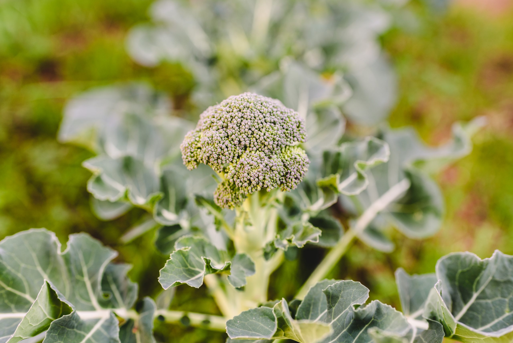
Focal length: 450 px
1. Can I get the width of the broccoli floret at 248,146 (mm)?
88 millimetres
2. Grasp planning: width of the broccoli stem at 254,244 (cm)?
4.0 centimetres
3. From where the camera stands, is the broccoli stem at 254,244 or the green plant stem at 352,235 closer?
the broccoli stem
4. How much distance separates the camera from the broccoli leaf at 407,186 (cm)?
44.4 centimetres
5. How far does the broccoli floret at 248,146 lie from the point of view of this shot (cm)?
32.4 centimetres
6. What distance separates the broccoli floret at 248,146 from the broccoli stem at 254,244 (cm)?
9.2 centimetres
